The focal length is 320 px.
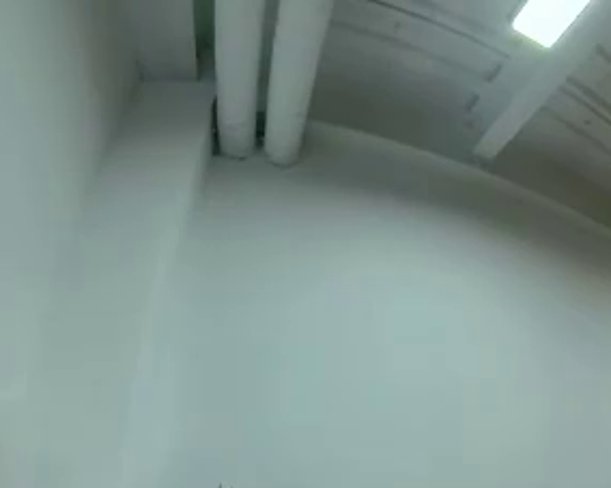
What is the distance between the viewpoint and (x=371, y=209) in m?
1.542

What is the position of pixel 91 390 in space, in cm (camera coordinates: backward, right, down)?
(-83.3, -67.1, 40.5)

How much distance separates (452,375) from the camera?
48.15 inches

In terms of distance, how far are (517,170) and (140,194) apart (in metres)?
1.949

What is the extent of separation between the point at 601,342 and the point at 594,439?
0.589 meters

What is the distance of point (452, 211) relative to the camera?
1631 mm

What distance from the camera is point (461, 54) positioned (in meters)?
1.537

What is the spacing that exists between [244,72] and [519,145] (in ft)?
5.453

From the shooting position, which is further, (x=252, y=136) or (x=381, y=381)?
(x=252, y=136)

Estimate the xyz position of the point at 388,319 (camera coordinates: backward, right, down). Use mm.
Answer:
(-1297, 345, 303)

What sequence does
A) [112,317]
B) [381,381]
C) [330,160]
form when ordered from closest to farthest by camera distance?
[112,317]
[381,381]
[330,160]

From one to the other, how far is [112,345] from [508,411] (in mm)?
1636

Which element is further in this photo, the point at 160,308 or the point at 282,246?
the point at 282,246

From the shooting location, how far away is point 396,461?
40.23 inches

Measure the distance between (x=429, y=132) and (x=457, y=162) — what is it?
22.2cm

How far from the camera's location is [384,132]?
5.486 ft

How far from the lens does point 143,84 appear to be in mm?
1453

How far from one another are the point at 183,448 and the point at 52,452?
437 mm

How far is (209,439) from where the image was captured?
97.6 centimetres

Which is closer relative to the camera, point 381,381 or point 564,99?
point 381,381

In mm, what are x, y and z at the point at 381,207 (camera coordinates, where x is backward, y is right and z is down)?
(-1560, 358, -181)

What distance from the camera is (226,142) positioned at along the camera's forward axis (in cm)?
152.5

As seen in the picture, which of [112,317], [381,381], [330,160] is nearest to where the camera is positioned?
[112,317]
